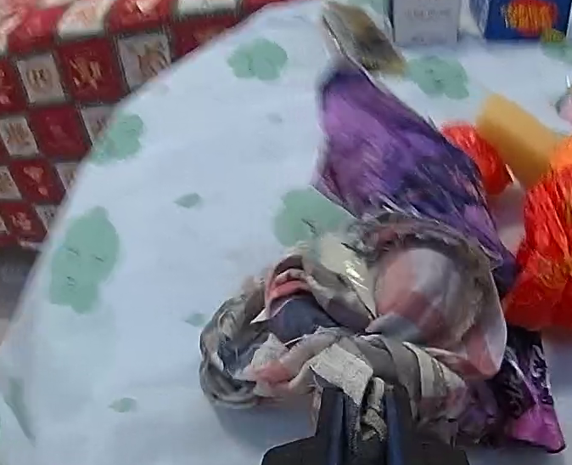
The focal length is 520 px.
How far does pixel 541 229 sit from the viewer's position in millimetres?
163

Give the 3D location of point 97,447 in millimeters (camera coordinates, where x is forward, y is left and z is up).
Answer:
(169, 70, -75)

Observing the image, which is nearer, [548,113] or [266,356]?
[266,356]

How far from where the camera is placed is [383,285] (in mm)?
143

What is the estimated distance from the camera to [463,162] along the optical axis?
181 mm

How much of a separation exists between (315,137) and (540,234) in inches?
6.62

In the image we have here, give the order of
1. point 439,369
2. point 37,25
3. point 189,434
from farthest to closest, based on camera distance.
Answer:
point 37,25
point 189,434
point 439,369

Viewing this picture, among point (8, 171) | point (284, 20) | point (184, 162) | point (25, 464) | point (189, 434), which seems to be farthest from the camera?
point (8, 171)

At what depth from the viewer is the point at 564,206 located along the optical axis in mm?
167

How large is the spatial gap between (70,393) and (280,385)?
0.111m

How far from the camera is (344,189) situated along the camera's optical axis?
18.3 centimetres

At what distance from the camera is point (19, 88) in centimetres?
73.2

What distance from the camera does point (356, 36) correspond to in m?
0.378

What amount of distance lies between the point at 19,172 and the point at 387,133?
868 millimetres

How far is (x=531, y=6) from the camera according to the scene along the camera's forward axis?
0.360m

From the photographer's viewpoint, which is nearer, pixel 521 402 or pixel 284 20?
pixel 521 402

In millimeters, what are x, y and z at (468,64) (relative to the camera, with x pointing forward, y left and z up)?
(357, -131, 127)

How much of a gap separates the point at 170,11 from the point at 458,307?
0.591 meters

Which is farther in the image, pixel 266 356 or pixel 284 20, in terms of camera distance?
pixel 284 20

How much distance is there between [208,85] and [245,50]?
54mm

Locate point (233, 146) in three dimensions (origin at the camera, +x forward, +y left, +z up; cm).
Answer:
(30.6, 3.1, 5.0)

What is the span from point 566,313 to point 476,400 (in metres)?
0.049

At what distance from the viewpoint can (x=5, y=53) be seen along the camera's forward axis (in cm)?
68.9
